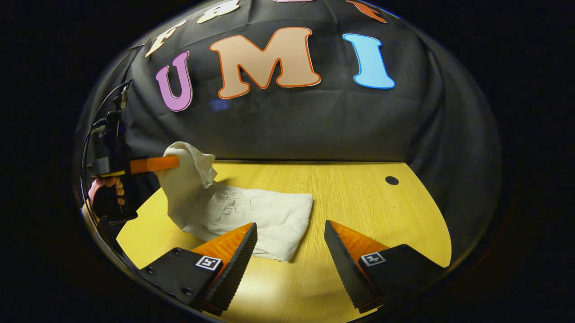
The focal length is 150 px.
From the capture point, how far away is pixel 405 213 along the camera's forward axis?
29.2 cm

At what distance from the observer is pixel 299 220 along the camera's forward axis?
31.9 cm

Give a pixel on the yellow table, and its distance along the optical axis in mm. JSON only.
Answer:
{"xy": [359, 198], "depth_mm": 388}

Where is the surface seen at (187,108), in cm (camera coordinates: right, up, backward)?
(-43.7, 28.2, -46.5)

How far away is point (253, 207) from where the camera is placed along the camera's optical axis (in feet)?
1.254

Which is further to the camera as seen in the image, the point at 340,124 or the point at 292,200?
the point at 340,124

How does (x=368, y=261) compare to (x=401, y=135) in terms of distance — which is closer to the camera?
(x=368, y=261)

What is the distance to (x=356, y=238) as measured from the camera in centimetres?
10.1

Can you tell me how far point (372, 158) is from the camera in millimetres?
530

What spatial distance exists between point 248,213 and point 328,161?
400 mm

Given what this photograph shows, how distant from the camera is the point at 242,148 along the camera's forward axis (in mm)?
588

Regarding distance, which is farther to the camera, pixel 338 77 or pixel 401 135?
pixel 401 135

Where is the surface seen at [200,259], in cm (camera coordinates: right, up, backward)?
(-5.8, -7.0, -6.2)

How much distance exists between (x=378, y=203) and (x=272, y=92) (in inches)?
20.62

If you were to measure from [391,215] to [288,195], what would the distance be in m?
0.312

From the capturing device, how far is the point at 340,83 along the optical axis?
1.268 ft

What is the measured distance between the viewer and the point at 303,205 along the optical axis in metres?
0.362

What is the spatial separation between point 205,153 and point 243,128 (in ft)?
0.901
